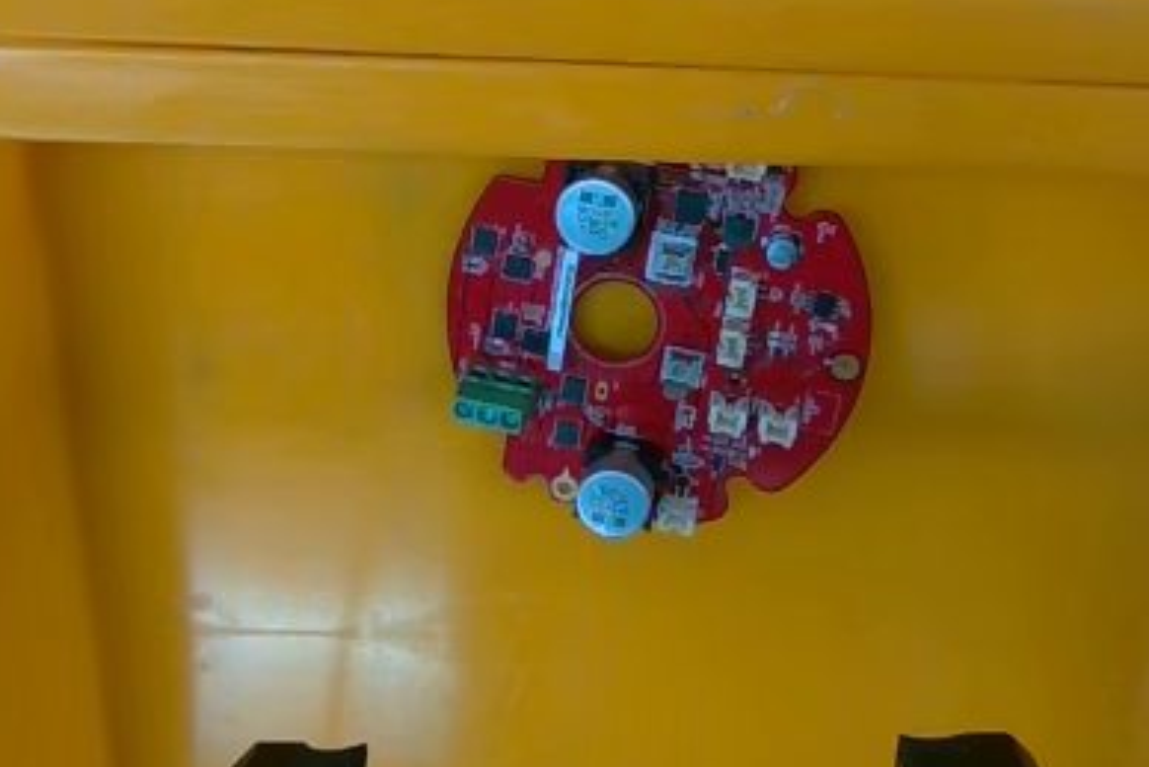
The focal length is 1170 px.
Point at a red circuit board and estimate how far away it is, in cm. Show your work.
Pixel: (806, 342)
Edges: (451, 347), (869, 347)
Apparent span = 869 - 451 = 418 px
Actual span ≈ 8.9 cm
Depth = focal length · actual span / apparent span = 1170 · 8.9 / 418 = 24.9 cm
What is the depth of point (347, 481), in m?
0.267
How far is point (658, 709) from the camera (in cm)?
29.2
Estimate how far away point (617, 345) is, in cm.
25.2
